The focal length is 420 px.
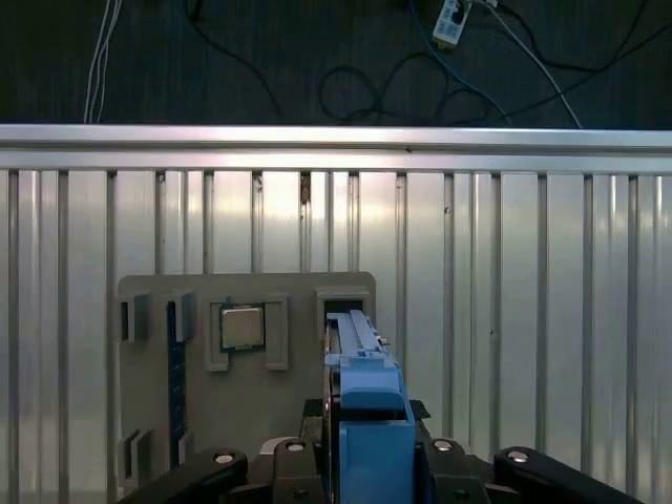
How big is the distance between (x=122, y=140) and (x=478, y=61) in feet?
3.733

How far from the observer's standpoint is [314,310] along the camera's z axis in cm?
33.5

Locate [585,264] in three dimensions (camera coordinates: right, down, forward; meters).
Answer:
(0.213, 0.005, 0.350)

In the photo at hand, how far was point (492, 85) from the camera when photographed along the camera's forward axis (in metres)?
1.194

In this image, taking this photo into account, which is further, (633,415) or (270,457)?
(633,415)

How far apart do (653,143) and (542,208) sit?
108 millimetres

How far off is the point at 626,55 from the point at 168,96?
1336mm

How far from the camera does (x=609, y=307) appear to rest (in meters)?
0.350

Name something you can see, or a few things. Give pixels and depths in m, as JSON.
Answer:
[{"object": "square processor chip", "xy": [240, 328], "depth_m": 0.326}, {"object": "slatted aluminium table", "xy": [524, 315], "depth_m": 0.348}, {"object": "slim dark-blue strip", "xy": [175, 368], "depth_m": 0.319}, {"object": "disk", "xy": [368, 408], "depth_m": 0.120}, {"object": "holder plate", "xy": [147, 289], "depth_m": 0.334}]

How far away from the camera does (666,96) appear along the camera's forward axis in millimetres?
1211

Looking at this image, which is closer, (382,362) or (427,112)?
(382,362)

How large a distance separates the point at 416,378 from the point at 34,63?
139.9 cm

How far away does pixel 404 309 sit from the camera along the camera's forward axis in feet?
1.140

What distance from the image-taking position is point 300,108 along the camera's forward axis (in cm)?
117.8

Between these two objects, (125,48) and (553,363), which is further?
(125,48)

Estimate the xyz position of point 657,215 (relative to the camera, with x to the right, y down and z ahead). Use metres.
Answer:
(0.277, -0.036, 0.352)

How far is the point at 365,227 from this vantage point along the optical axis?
13.59 inches

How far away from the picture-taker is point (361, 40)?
1.178 metres
